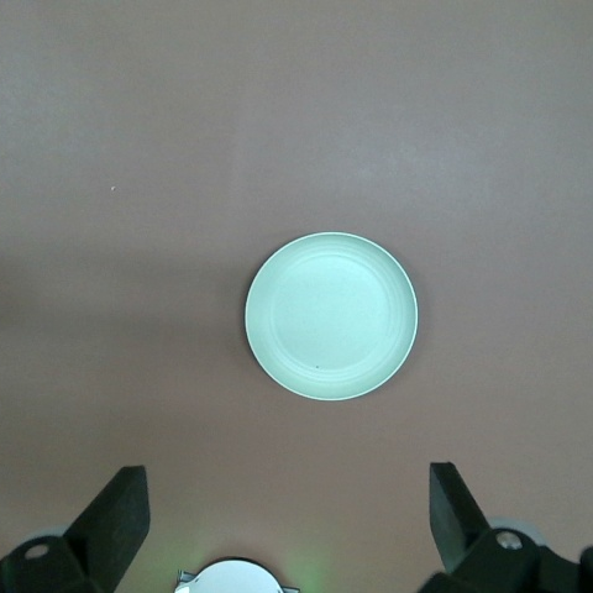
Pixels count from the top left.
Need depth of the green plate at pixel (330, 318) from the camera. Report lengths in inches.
Approximately 25.3 inches
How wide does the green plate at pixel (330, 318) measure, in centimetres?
Approximately 22.7 centimetres
